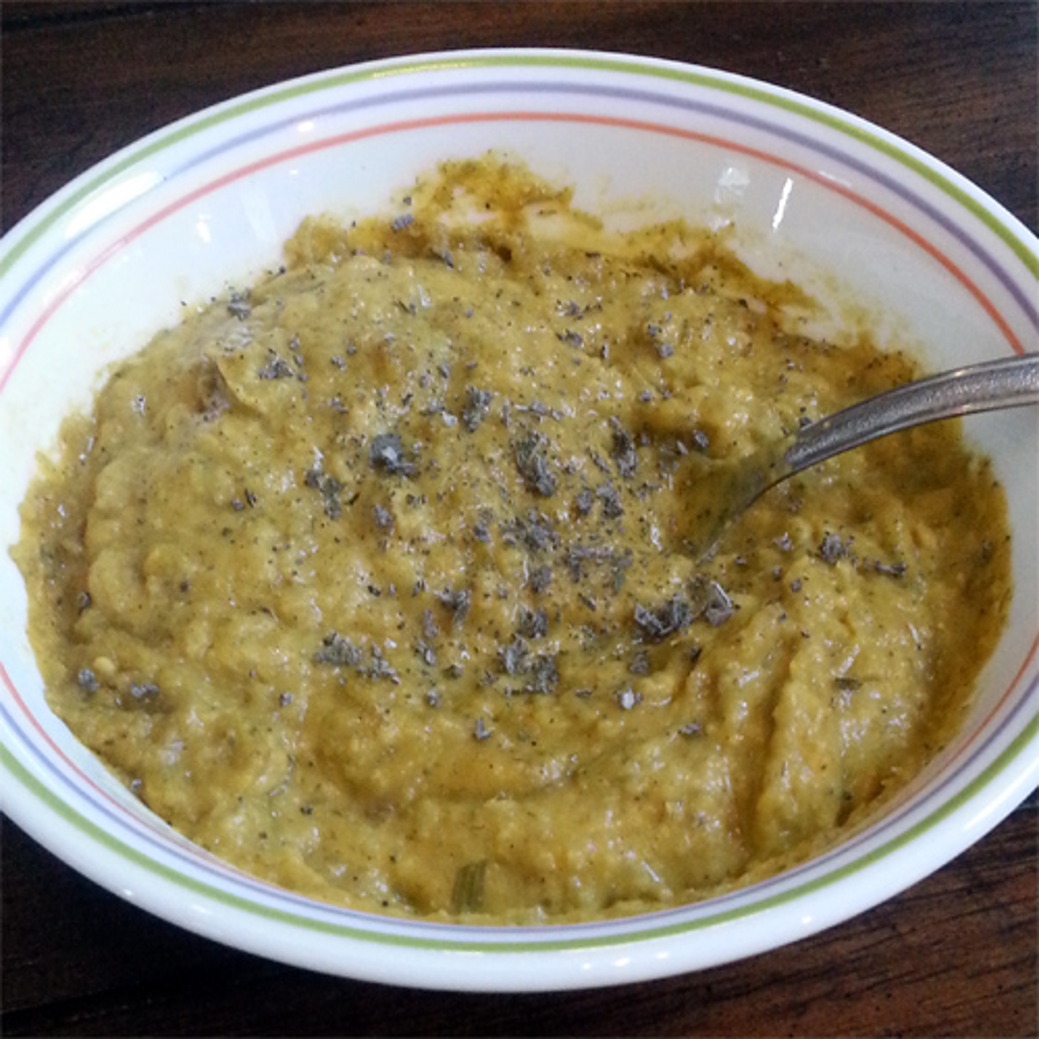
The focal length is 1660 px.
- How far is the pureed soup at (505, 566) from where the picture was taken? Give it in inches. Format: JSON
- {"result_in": 9.3}
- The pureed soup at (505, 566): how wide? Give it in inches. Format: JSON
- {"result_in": 5.5}
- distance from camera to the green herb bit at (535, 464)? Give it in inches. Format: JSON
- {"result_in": 9.6}
